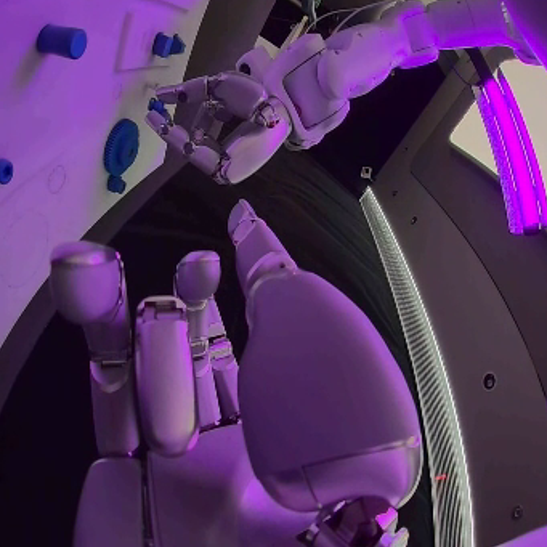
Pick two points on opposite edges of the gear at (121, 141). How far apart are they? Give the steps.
Physical size ≈ 6.0 cm
Edge pixels: (117, 176), (125, 119)
Size in pixels = √((125 − 117)² + (176 − 119)²) = 58 px
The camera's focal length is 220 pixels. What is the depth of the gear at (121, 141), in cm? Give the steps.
Depth = focal length × physical size ÷ size in pixels = 220 × 6.0 ÷ 58 = 22.8 cm
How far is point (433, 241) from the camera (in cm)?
171.5
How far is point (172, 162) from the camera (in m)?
0.462
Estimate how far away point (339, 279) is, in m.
1.451
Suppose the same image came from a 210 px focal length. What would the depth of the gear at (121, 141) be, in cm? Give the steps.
Depth = focal length × physical size ÷ size in pixels = 210 × 6.0 ÷ 58 = 21.7 cm
